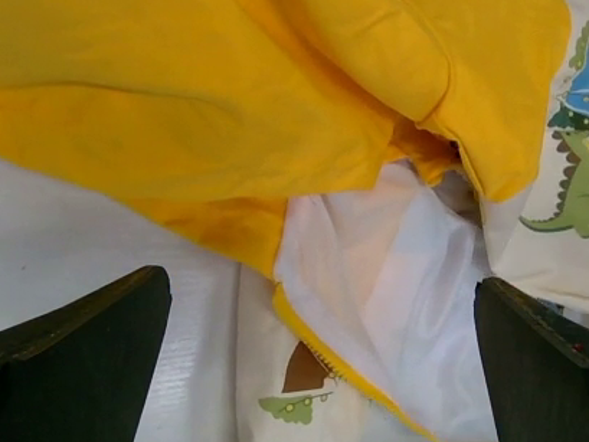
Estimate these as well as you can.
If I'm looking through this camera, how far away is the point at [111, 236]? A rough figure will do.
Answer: 274 mm.
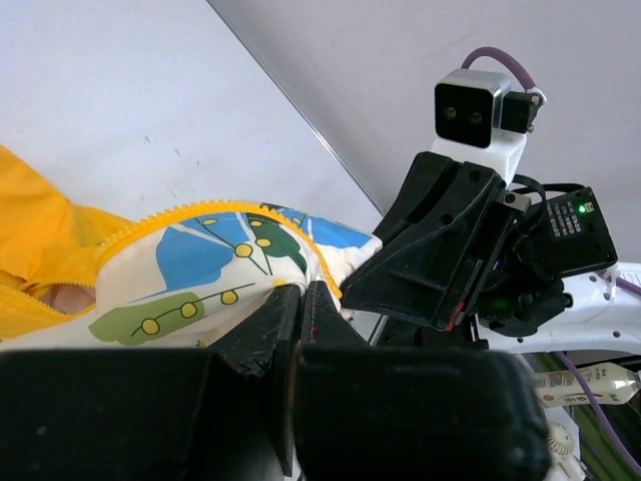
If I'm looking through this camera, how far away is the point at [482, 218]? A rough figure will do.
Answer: 244 mm.
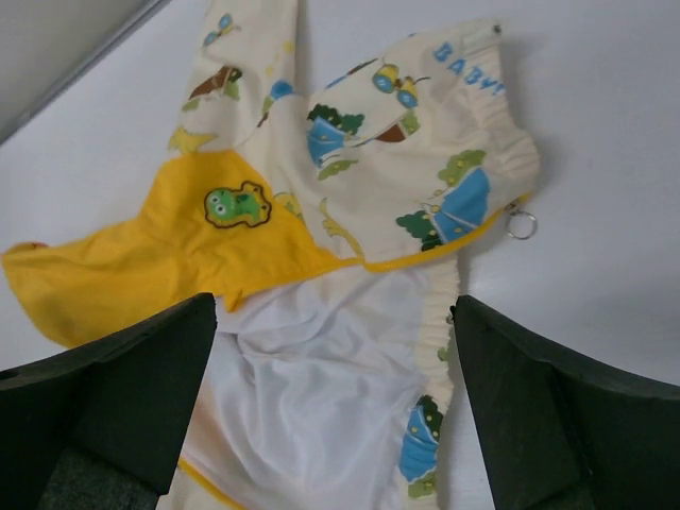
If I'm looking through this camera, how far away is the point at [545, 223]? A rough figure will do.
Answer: 294 mm.
